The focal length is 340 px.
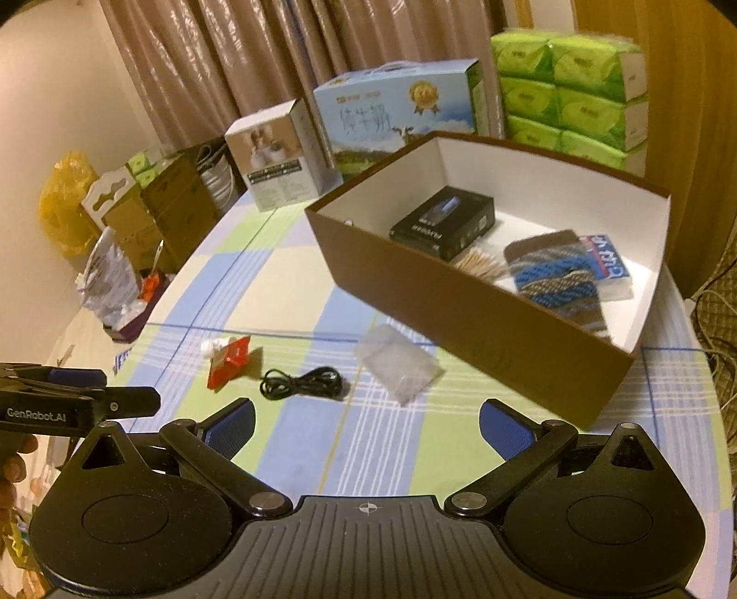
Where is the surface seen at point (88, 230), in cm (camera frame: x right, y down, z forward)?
(-123.9, -39.4, 112.2)

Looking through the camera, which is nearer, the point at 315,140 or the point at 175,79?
the point at 315,140

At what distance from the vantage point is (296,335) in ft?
1.343

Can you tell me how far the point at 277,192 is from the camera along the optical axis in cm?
62.1

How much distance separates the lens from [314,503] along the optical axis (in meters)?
0.057

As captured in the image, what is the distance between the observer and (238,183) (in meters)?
1.592

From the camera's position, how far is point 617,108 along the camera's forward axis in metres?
0.319

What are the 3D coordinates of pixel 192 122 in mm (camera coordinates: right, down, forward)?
(-955, -1073, 1483)

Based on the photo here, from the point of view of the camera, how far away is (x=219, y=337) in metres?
0.444

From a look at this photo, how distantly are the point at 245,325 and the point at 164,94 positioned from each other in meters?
1.810

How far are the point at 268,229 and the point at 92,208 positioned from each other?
44.90 inches

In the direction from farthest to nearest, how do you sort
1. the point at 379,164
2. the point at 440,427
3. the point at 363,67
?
the point at 363,67 > the point at 379,164 > the point at 440,427

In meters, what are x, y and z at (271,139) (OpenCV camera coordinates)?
(-0.171, -0.319, 0.536)

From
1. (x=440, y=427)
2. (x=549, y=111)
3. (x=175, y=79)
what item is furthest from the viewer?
(x=175, y=79)

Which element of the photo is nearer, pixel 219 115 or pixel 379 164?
pixel 379 164

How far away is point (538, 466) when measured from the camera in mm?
67

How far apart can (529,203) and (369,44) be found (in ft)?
3.819

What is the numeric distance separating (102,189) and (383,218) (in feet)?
4.706

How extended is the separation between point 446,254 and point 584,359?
0.754 feet

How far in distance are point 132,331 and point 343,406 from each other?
99.8 centimetres

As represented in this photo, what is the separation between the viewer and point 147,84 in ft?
4.140

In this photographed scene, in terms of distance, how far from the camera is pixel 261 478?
0.959 ft

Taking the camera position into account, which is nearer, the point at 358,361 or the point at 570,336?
the point at 570,336
